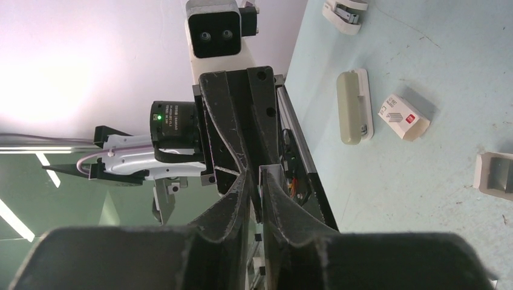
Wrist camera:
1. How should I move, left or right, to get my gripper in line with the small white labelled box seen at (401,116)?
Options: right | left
right
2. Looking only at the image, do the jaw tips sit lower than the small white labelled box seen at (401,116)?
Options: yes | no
yes
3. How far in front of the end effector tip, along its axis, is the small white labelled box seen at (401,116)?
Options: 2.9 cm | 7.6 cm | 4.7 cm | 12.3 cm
12.3 cm
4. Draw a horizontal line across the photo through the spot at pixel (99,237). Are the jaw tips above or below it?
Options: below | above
above
